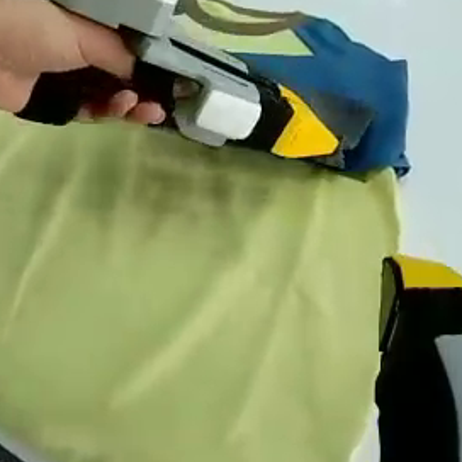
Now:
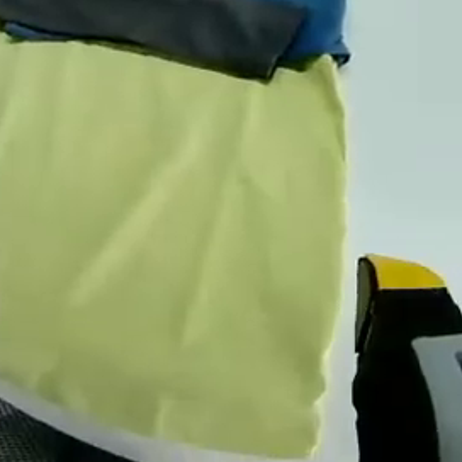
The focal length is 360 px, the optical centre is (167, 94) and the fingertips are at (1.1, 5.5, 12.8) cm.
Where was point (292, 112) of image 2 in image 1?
[352, 226]
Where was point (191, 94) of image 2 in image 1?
[254, 196]
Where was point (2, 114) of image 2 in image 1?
[56, 189]
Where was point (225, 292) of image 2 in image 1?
[271, 403]
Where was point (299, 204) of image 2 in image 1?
[349, 321]
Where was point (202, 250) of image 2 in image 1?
[254, 362]
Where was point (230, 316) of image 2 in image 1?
[274, 428]
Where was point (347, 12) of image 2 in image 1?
[409, 116]
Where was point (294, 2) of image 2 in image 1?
[360, 101]
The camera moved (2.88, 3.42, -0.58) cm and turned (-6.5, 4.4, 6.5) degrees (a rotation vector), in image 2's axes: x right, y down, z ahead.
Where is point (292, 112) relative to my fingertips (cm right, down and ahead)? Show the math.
In image 1: (352, 226)
Lens distortion: too large to triangulate
Estimated depth ≈ 21.0 cm
Right of the camera ≈ 7.7 cm
Down from the camera ≈ 1.1 cm
From the fingertips = (right, down, depth) − fingertips = (7.7, 1.1, 21.0) − (1.1, 5.5, 12.8) = (6.6, -4.4, 8.2) cm
Between the fingers? no
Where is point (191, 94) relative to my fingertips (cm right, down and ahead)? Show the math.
In image 1: (254, 196)
Lens distortion: too large to triangulate
Estimated depth ≈ 22.9 cm
Right of the camera = (x − centre x) × depth / focal length = (191 − 167) × 22.9 / 360 = 1.5 cm
Down from the camera = (y − centre y) × depth / focal length = (94 − 94) × 22.9 / 360 = 0.0 cm
From the fingertips = (right, down, depth) − fingertips = (1.5, 0.0, 22.9) − (1.1, 5.5, 12.8) = (0.4, -5.5, 10.1) cm
Between the fingers? no
